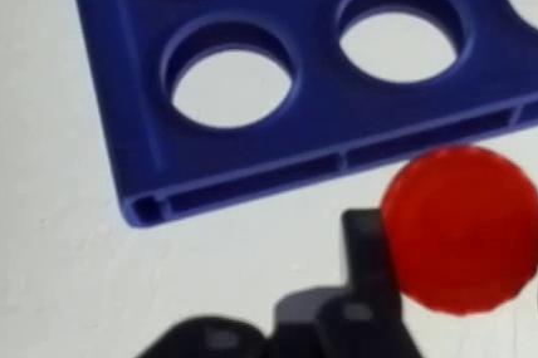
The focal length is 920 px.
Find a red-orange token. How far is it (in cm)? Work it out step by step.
Pixel: (464, 209)
Edges: (448, 148), (484, 310)
Size in pixels = √((484 - 448)² + (310 - 148)²) = 166 px
Actual size ≈ 2.9 cm
Depth = focal length · actual size / size in pixels = 920 · 2.9 / 166 = 16.1 cm
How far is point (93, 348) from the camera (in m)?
0.317
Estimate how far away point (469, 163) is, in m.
0.160
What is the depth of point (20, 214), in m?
0.327
